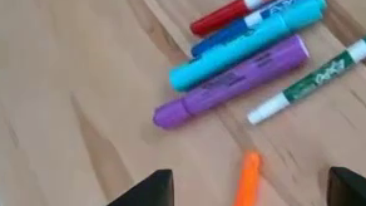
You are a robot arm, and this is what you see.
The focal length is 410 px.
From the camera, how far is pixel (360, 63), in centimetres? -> Roughly 25.4 centimetres from the viewpoint.
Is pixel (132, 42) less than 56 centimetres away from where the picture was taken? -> yep
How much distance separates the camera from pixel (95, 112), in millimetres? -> Its depth is about 355 millimetres.
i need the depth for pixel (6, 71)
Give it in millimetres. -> That's 425 millimetres.
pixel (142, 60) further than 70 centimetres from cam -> nope
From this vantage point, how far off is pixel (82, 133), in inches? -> Close to 14.1 inches.
